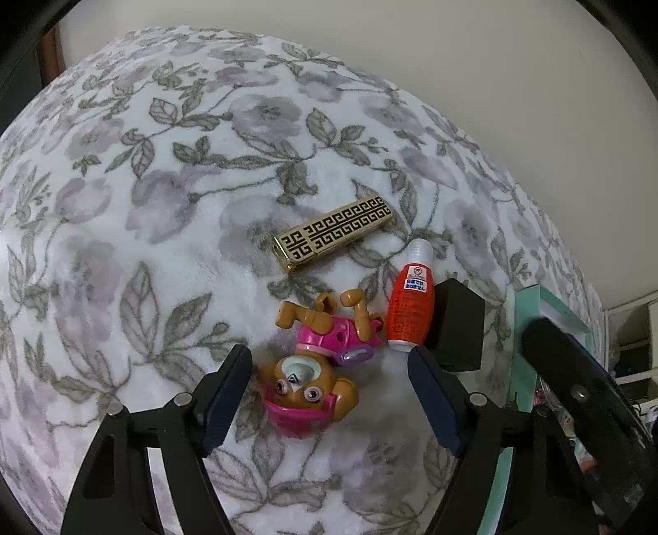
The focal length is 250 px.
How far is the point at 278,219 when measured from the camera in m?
0.15

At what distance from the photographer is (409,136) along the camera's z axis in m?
0.22

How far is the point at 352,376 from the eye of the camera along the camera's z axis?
13.7cm

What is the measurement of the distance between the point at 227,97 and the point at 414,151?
0.18 m

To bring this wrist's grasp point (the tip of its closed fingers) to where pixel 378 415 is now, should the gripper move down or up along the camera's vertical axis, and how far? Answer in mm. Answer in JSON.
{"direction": "down", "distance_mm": 45}

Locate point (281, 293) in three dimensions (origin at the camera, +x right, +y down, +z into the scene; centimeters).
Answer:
(-2.6, 0.6, 13.8)

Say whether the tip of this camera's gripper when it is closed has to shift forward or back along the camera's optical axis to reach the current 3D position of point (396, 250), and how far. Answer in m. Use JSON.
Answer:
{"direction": "forward", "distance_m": 0.039}

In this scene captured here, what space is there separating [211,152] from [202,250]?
79 millimetres

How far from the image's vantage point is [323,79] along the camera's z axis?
213 mm

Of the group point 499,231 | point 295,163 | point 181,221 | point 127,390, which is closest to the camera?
point 127,390

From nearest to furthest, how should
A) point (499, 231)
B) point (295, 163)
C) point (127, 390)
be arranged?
point (127, 390) < point (295, 163) < point (499, 231)

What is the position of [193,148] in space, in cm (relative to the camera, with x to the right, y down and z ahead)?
(-9.8, -9.8, 14.6)

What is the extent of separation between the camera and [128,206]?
121 mm

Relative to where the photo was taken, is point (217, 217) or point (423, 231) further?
point (423, 231)

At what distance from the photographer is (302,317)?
0.11 meters

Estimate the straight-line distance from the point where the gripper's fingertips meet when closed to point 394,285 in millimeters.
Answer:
59

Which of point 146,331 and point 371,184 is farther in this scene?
point 371,184

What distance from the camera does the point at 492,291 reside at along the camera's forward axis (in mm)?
191

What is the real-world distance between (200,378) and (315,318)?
6.9 cm

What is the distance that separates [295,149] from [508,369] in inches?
10.24

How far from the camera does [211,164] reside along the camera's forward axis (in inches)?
5.78

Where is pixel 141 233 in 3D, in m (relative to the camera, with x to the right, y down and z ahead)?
(-0.113, -0.030, 0.121)

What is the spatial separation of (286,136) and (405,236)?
0.12m

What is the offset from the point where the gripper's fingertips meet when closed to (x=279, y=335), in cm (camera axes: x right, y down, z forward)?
(-2.6, -0.7, 0.1)

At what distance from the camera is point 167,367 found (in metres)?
0.11

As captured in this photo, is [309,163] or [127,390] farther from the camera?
[309,163]

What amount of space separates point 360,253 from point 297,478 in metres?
0.14
